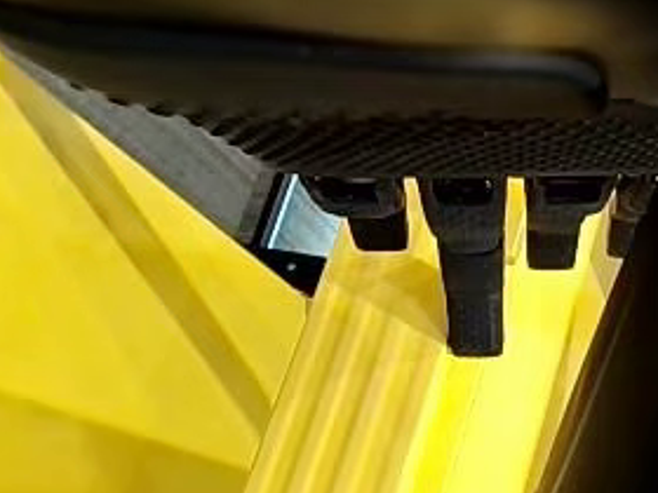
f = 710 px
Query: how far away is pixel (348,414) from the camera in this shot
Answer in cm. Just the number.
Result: 22.0
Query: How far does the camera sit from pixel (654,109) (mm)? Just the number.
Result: 59
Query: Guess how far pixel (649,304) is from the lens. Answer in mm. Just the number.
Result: 60
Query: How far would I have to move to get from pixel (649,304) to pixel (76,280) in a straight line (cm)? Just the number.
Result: 53.3
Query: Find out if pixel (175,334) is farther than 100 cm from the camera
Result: no
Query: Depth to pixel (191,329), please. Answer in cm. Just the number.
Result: 62.2
